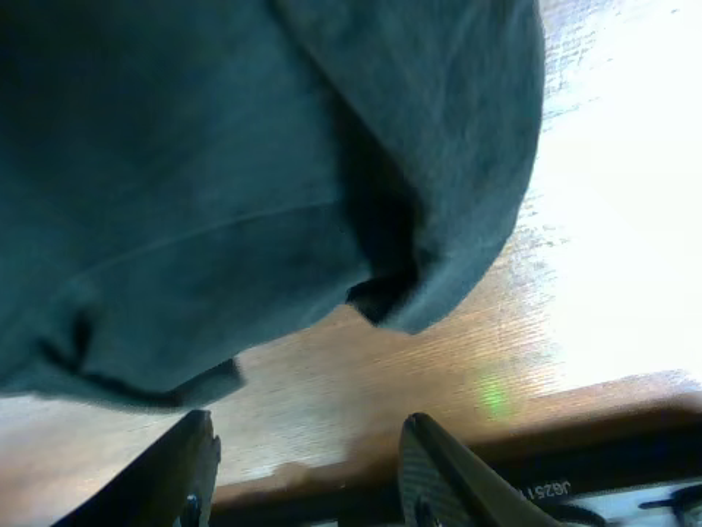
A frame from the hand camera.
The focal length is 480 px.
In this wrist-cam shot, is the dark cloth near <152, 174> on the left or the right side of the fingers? left
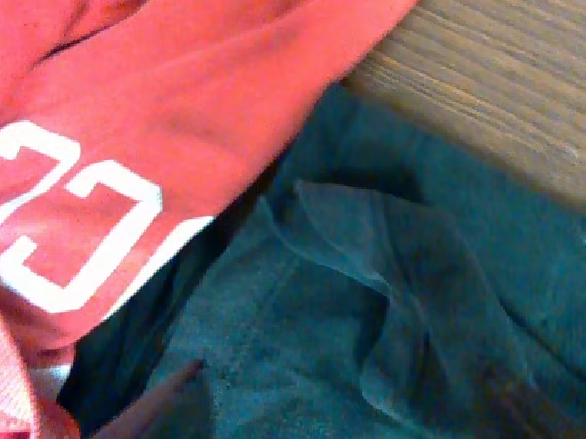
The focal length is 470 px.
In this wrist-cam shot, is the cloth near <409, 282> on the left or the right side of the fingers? right
